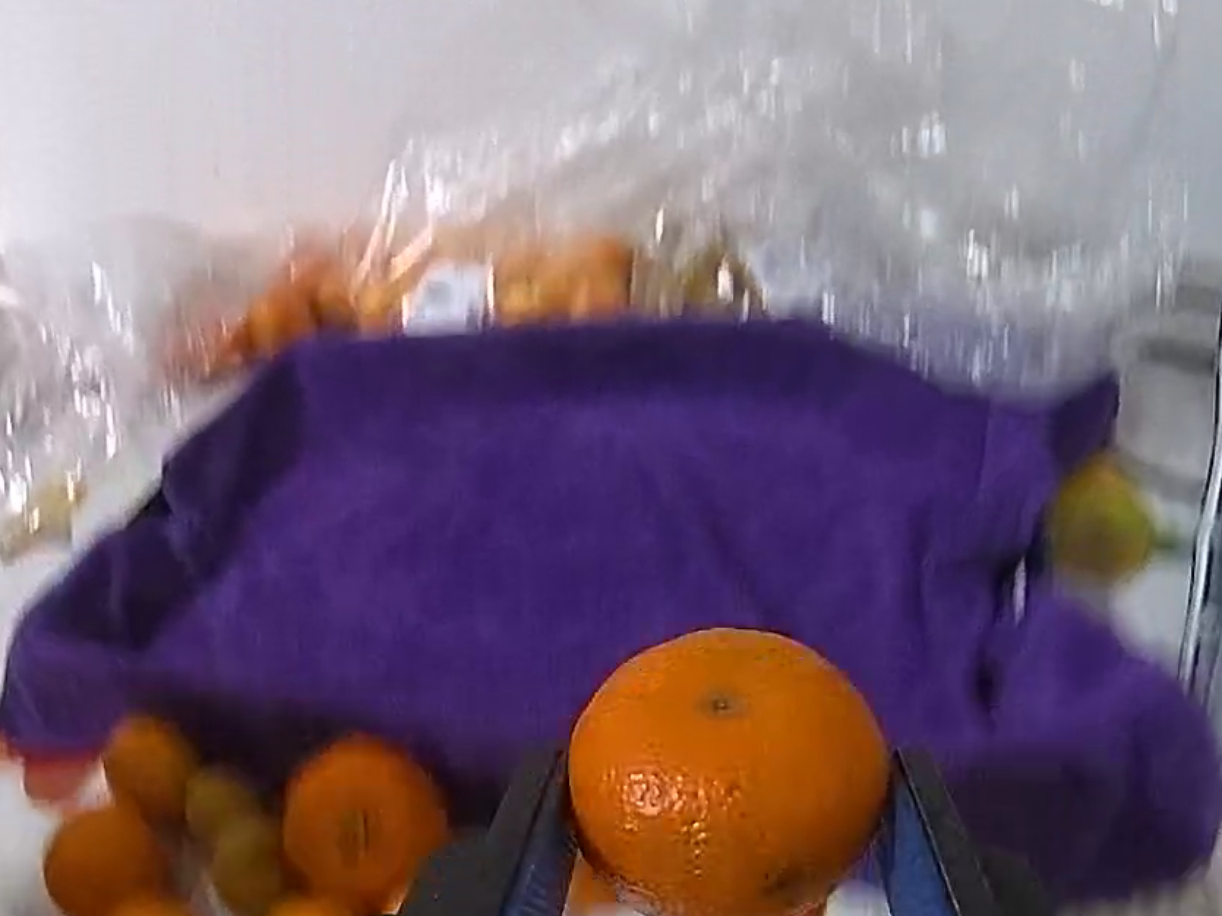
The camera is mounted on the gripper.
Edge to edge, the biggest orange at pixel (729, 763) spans 3.9 cm.
